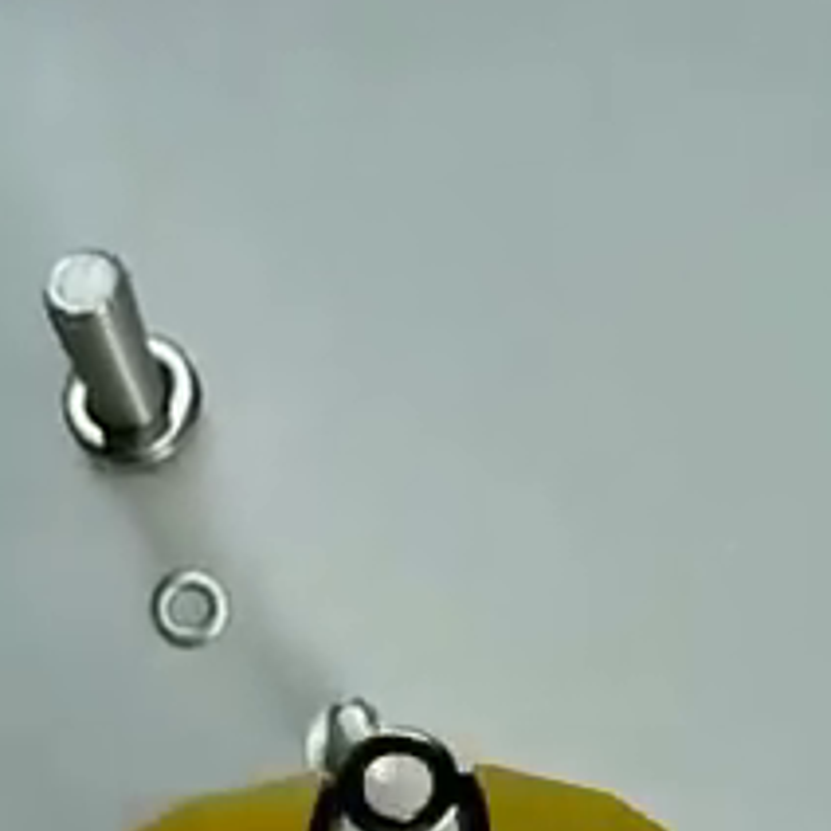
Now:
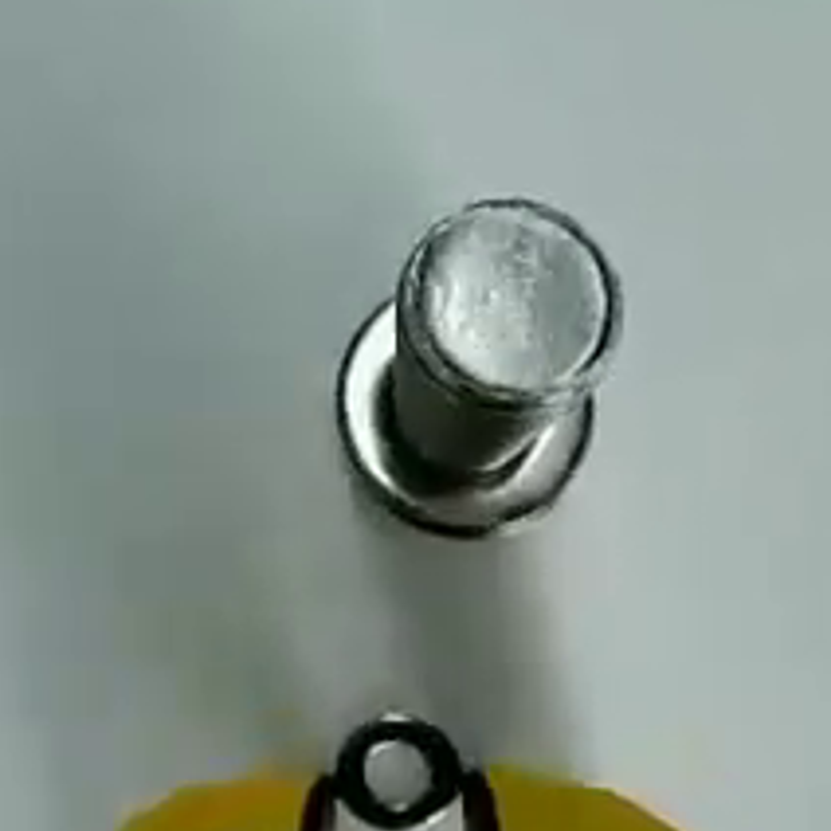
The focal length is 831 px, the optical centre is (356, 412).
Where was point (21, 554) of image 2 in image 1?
out of view
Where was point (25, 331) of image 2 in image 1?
out of view
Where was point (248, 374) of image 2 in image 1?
[27, 428]
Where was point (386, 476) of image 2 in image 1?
[96, 444]
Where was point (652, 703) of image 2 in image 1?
[298, 558]
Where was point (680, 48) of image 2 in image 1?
[257, 198]
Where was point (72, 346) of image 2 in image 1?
out of view
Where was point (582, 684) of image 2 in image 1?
[248, 555]
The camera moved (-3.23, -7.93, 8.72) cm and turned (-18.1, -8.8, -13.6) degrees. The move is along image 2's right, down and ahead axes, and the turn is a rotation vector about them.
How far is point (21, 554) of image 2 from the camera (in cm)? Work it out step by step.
In image 1: out of view, so can't triangulate
Depth ~ 13.6 cm
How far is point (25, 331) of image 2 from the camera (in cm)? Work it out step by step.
In image 1: out of view, so can't triangulate
Depth ~ 14.3 cm
